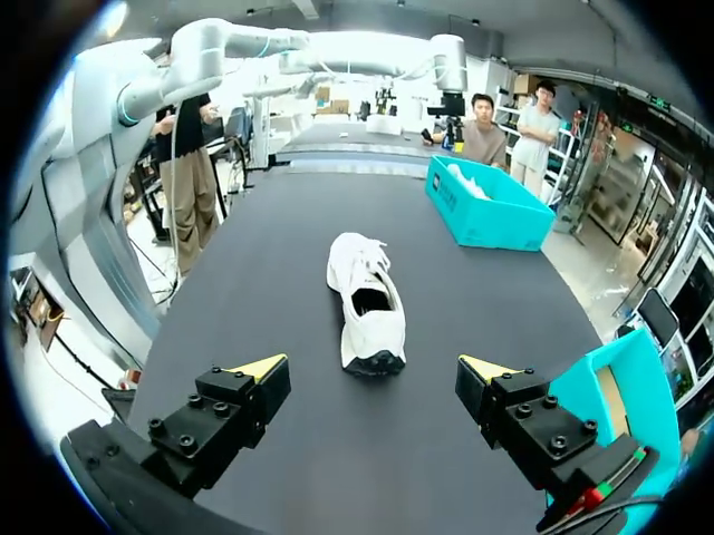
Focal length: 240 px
(1) Say whether pixel (195, 195) is located less than 77cm from the camera that shot this.
Solution: no
(2) Say whether pixel (457, 346) is located less than 30cm from the camera that shot this.
Solution: no
(3) Say whether pixel (204, 256) is located less than 30cm from the camera that shot this.
Solution: no
